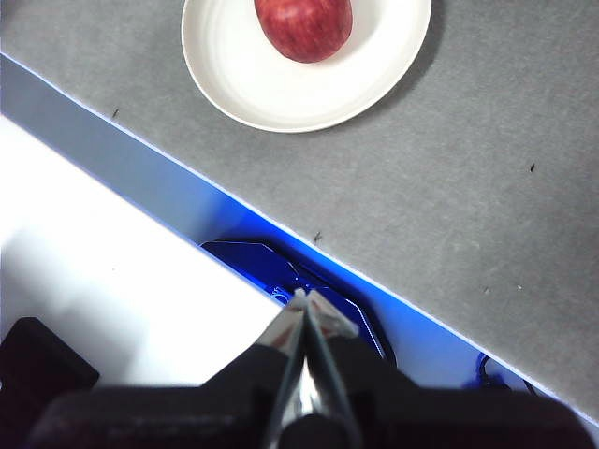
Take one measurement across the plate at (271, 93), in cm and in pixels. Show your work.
Physical size ≈ 18.5 cm
Opposite edges: (187, 66), (409, 66)
Apparent size = 409 − 187 = 222 px
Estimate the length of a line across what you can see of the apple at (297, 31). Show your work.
Physical size ≈ 6.5 cm
Opposite edges: (264, 31), (350, 31)
Apparent size = 350 − 264 = 86 px
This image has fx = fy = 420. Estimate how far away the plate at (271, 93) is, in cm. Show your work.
Distance from the camera = focal length × physical size ÷ apparent size = 420 × 18.5 ÷ 222 = 35.0 cm
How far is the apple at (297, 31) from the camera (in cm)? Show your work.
Distance from the camera = focal length × physical size ÷ apparent size = 420 × 6.5 ÷ 86 = 31.7 cm
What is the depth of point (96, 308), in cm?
36.4
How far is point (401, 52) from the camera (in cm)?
32.4
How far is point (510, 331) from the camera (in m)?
0.294
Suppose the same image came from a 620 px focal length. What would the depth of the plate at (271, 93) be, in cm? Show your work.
Distance from the camera = focal length × physical size ÷ apparent size = 620 × 18.5 ÷ 222 = 51.7 cm
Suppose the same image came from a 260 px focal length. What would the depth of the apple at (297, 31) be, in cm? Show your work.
Distance from the camera = focal length × physical size ÷ apparent size = 260 × 6.5 ÷ 86 = 19.7 cm
